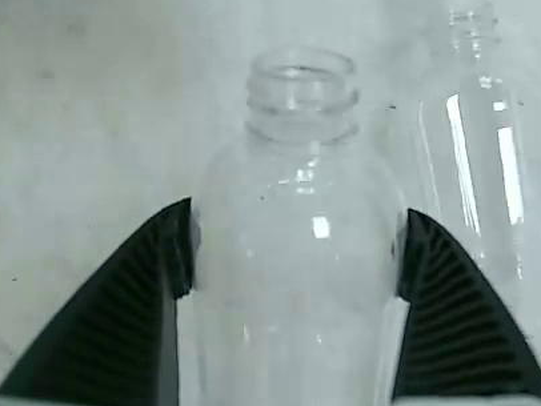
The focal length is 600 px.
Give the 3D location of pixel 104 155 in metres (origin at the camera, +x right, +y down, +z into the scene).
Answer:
(-0.057, -0.017, 0.209)

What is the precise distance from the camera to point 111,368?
0.298ft

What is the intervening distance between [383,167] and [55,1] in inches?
4.70

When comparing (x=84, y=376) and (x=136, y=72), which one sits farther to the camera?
(x=136, y=72)

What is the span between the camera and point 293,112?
19.6 cm

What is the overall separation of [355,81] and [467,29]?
0.129 feet

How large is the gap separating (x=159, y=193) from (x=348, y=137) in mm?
69

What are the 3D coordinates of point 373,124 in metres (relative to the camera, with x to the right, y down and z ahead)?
(0.035, -0.027, 0.200)

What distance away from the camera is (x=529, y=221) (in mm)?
210

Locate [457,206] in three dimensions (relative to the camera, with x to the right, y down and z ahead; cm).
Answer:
(6.6, 0.1, 20.9)

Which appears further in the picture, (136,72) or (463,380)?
(136,72)

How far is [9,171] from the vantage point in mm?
212

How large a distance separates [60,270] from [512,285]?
0.165m

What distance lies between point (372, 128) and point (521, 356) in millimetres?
121

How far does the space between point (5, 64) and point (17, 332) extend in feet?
0.331

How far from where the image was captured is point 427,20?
187 mm

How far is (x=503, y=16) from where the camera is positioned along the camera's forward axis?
186mm

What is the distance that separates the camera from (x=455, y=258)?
0.116m

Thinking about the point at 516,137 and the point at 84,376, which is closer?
the point at 84,376

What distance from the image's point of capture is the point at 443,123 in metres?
0.199

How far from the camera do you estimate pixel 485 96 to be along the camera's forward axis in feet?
0.639
